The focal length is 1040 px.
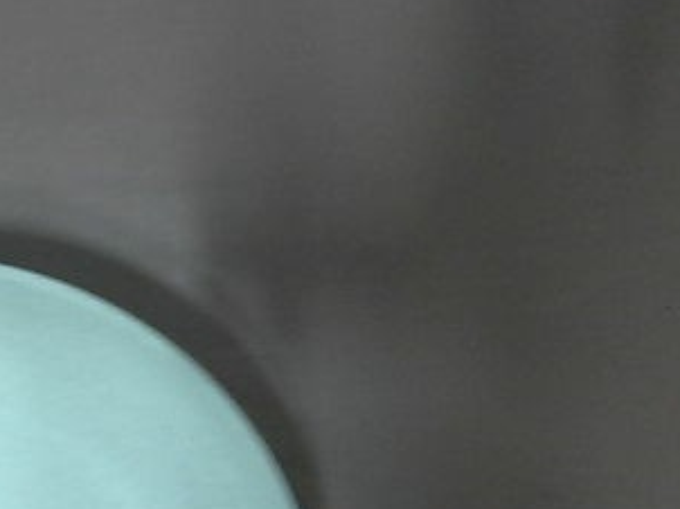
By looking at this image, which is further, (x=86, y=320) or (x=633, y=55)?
(x=633, y=55)

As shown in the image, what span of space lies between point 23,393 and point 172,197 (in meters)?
0.069

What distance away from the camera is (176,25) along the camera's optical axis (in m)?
0.283

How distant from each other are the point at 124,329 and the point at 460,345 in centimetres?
9.5

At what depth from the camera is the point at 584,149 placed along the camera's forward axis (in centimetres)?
29.3

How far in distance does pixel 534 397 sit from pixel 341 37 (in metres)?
0.115

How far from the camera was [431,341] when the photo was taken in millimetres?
296

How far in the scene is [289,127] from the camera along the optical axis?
288 millimetres

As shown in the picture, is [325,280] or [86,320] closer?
[86,320]

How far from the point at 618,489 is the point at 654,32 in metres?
0.129

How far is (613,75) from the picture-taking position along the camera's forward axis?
0.291m

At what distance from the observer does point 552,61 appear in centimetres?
29.0

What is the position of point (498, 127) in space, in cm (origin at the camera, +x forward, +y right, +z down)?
(29.1, 4.3, -3.5)

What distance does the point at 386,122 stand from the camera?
289 millimetres

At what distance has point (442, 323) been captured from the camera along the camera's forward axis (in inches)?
11.65

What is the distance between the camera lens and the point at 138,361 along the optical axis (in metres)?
0.270

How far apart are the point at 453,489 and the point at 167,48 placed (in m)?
0.149

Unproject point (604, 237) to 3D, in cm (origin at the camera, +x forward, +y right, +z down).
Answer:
(29.6, 7.4, -0.5)

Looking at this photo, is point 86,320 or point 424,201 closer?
point 86,320

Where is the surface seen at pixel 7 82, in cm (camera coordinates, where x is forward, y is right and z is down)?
(28.2, -9.0, -4.7)

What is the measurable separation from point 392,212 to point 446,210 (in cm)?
1.5
